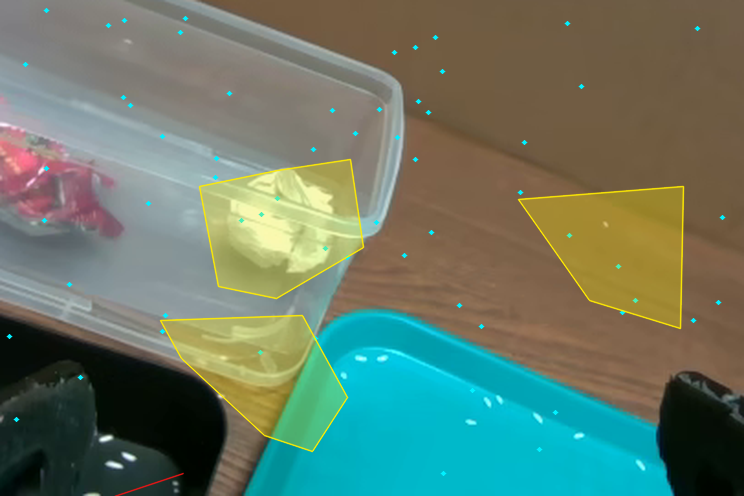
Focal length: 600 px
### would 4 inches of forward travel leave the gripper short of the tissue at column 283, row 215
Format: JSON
{"estimate": true}

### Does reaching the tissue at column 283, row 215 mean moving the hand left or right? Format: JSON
{"estimate": "left"}

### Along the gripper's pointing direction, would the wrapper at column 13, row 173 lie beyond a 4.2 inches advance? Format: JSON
{"estimate": true}

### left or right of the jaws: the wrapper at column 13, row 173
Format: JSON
{"estimate": "left"}

